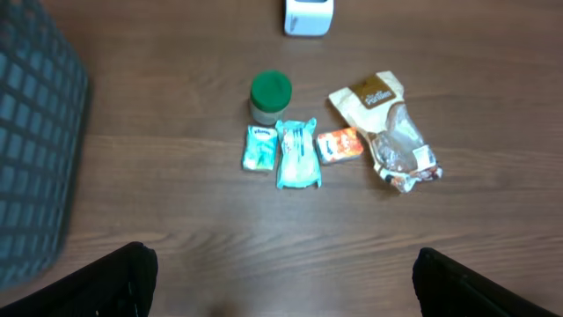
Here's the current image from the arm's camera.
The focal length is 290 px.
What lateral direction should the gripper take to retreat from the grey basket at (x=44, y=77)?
right
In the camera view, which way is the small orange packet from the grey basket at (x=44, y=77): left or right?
right
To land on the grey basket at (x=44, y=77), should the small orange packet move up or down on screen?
up
